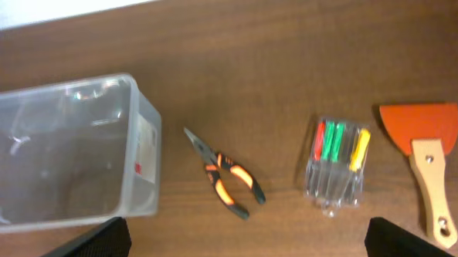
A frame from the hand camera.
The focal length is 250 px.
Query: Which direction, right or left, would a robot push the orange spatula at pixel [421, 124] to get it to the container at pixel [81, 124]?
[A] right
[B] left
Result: [B]
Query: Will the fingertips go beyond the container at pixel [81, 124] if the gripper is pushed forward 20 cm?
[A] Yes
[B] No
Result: [B]
